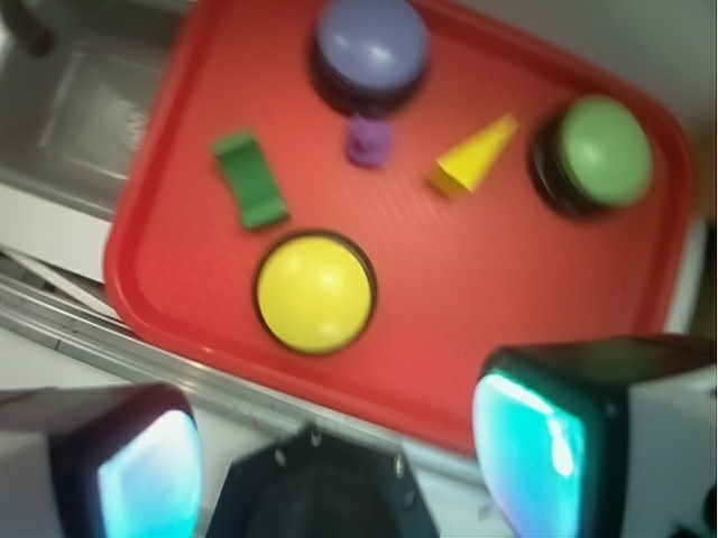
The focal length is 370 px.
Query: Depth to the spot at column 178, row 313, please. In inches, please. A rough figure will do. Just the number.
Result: 10
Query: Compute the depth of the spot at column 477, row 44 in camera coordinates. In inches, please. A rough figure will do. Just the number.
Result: 10
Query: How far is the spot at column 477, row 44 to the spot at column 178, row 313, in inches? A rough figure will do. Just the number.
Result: 12
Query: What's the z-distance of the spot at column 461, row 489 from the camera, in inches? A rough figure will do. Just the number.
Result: 10
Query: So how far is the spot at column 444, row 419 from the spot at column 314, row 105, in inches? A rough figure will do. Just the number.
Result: 10
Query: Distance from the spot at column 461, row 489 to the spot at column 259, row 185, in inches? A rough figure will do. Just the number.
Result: 10
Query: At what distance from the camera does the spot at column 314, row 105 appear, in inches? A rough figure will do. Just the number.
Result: 10
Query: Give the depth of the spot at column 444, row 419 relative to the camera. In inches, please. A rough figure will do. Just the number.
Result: 10
